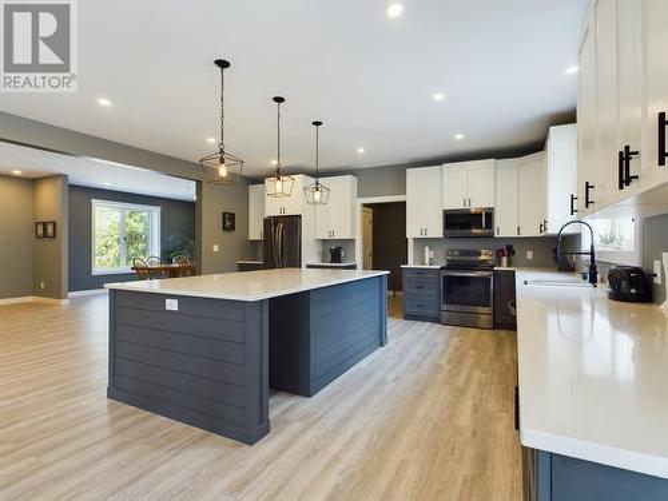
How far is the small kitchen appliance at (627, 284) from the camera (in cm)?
187.3
